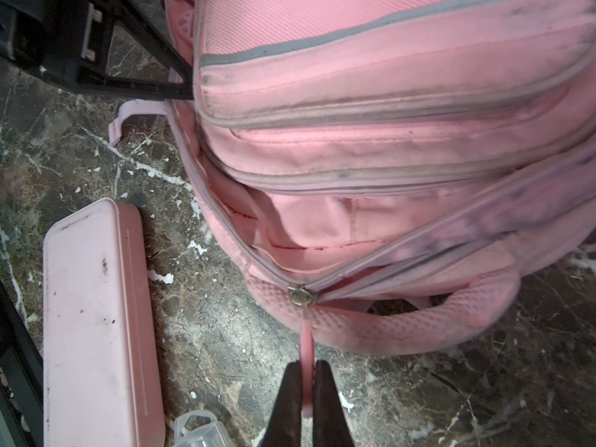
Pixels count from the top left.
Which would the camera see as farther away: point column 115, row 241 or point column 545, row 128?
Point column 115, row 241, it's more distant.

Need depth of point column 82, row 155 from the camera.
The camera is 0.293 metres from point column 82, row 155.

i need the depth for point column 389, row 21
I'd say 0.124 metres.

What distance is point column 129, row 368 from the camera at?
It's roughly 0.184 metres from the lens.

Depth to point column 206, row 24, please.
0.161 metres.

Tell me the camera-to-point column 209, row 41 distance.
That's 0.160 metres.

